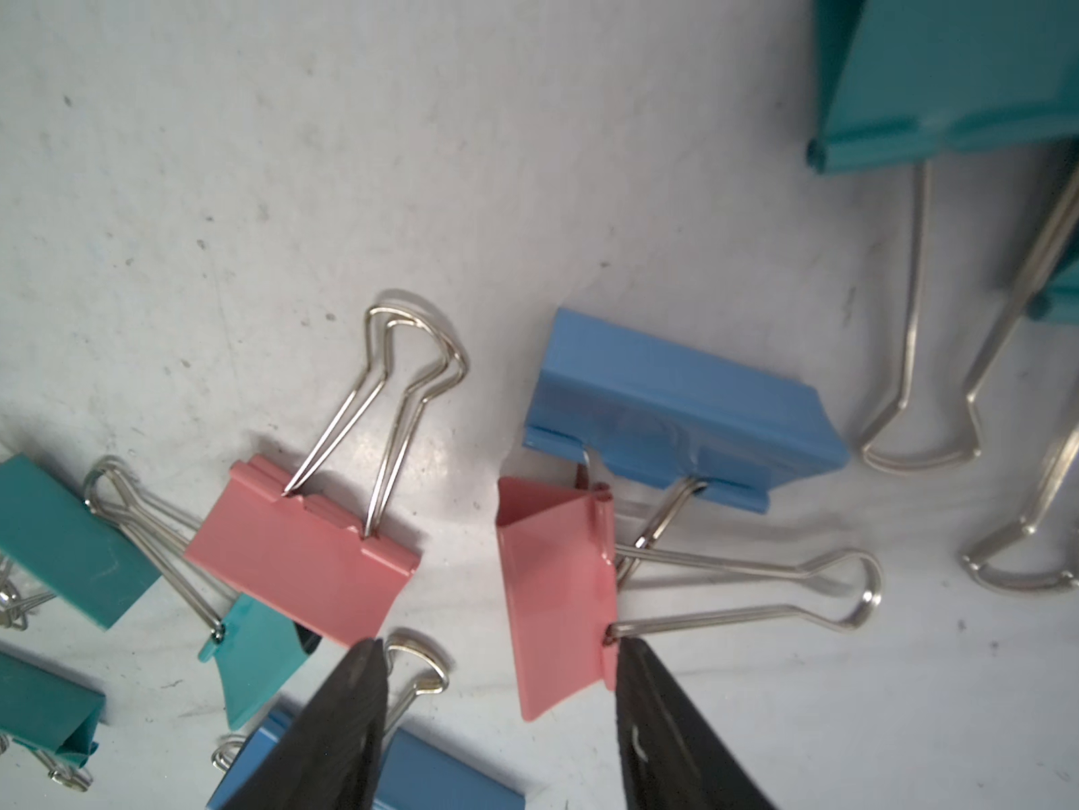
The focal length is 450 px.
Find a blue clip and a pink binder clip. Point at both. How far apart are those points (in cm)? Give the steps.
Blue clip: pixel (676, 414), depth ≈ 7.8 cm
Pink binder clip: pixel (555, 524), depth ≈ 9.7 cm
Difference in the image plane ≈ 2.9 cm
Depth difference = 9.7 − 7.8 = 1.9 cm
Total distance = √(difference in the image plane² + depth difference²) = √(2.9² + 1.9²) = 3.5 cm
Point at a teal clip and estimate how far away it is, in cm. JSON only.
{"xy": [20, 701], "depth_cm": 17.1}
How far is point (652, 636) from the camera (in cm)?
11.8
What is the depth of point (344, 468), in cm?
11.4
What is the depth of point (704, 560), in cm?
10.4
